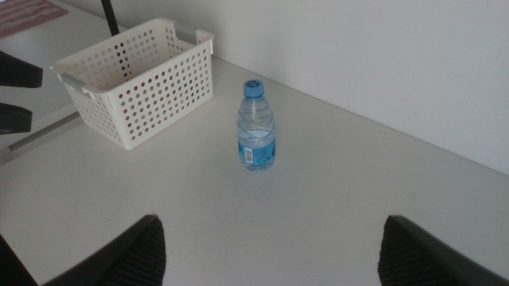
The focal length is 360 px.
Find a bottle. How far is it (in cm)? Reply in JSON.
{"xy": [255, 118], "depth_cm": 56.9}
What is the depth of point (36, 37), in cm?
107.5
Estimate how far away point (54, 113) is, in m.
0.79
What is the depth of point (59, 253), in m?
0.54
